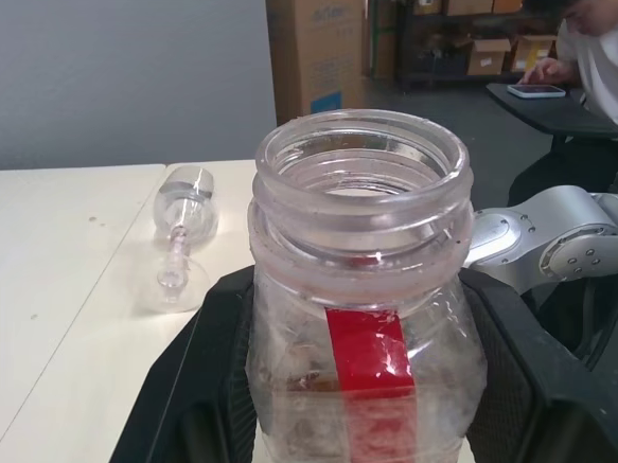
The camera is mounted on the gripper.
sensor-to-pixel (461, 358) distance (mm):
68
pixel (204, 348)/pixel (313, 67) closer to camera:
pixel (204, 348)
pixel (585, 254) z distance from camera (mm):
258
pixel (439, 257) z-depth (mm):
68
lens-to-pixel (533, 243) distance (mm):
253
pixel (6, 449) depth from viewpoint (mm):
277
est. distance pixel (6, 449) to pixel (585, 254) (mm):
399
